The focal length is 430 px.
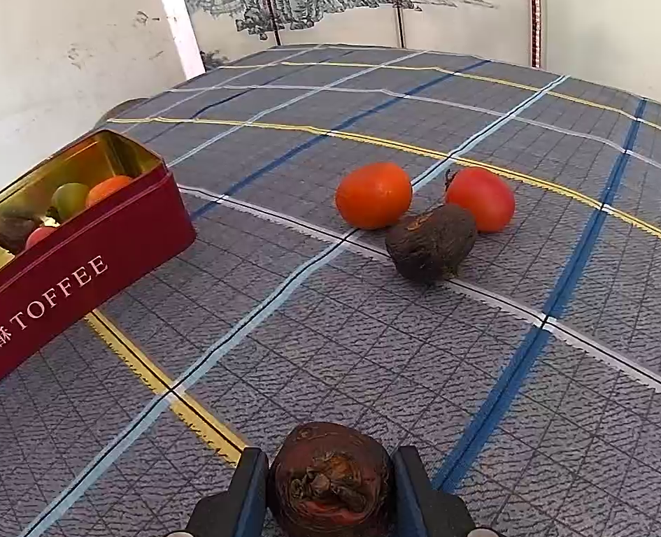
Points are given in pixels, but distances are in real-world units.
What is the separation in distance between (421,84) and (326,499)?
42.0 centimetres

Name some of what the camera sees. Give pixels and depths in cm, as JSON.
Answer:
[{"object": "dark brown fruit", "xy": [333, 484], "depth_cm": 9.8}, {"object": "orange fruit", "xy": [373, 195], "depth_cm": 19.9}, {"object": "red fruit", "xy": [480, 198], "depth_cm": 19.0}, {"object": "red-sided tin", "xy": [52, 309], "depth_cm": 19.0}]

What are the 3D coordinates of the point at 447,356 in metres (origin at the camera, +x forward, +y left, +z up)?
(0.149, -0.042, -0.031)

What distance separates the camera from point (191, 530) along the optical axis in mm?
76

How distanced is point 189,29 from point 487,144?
69.79 inches

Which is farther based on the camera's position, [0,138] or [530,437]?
[0,138]

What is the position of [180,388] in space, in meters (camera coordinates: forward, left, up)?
(0.157, 0.059, -0.045)

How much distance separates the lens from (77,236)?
18.7 cm

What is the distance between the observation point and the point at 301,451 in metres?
0.11

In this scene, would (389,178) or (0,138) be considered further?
(0,138)

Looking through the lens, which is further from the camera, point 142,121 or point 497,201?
point 142,121

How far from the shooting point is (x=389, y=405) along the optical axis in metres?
0.14

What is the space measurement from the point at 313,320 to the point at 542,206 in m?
0.14

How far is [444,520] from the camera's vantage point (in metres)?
0.08

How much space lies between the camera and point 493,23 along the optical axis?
0.78 m

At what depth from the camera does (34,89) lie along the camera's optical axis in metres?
1.27

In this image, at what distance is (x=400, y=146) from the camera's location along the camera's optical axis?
0.29 m

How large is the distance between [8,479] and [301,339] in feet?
0.47
